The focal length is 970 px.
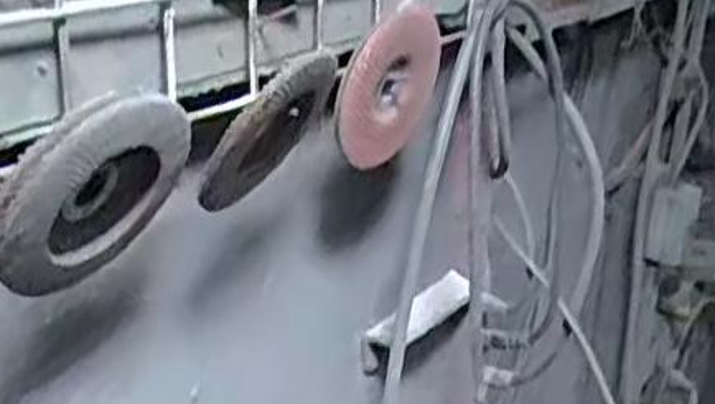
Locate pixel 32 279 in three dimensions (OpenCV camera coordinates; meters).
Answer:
(-0.128, 0.031, 0.387)

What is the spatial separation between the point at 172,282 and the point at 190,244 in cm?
2.3

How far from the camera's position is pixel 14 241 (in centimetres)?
36.0

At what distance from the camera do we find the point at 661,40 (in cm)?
119.0

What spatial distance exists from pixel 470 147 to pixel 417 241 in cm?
11.3

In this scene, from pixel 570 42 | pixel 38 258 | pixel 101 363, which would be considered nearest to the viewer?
pixel 38 258

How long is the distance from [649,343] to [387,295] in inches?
31.49

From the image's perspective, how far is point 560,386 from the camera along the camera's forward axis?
4.308 feet

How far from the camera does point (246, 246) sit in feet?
1.911

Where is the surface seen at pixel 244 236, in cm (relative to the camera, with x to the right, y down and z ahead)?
(-6.6, 2.0, 57.4)

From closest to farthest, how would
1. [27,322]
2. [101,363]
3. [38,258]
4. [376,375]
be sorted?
[38,258], [27,322], [101,363], [376,375]

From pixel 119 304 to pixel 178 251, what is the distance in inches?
1.71

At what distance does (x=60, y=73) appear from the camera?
1.278ft

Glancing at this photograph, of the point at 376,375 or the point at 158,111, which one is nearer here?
the point at 158,111

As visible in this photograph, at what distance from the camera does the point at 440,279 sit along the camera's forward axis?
2.549ft

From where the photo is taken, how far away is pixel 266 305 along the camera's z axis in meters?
0.624

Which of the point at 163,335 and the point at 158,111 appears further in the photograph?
the point at 163,335

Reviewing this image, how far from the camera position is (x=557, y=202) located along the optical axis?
0.752 m

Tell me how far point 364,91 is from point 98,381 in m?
0.209

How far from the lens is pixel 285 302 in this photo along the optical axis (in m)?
0.641

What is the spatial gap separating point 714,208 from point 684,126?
0.341 meters

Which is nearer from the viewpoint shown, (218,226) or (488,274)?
(218,226)

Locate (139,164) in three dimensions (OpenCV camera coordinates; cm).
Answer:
(-9.1, -1.6, 40.8)
